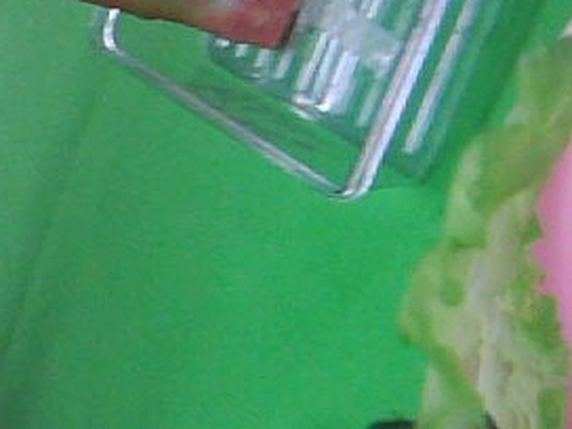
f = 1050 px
Q1. Is it the case that the spot at (297, 112) lies farther from the camera than the spot at (491, 419)? (yes/no)
A1. yes

Q2. Less than 20 cm between the lens and the spot at (308, 362)? (yes/no)
A2. no

Q3. From where this photo was taken, how far away is the spot at (1, 200)? Reply in plain English.
A3. It's 51.4 cm away.

Q4. Guess how far the spot at (318, 358) is from the lens. Reply in plain English.
A4. I'd estimate 39.4 cm.

Q5. Would the spot at (13, 49) be more than 20 cm from the camera in this shot? (yes/no)
A5. yes

Q6. Let me know the depth of the spot at (24, 350). Reply in plain English.
A6. That's 50.1 cm.

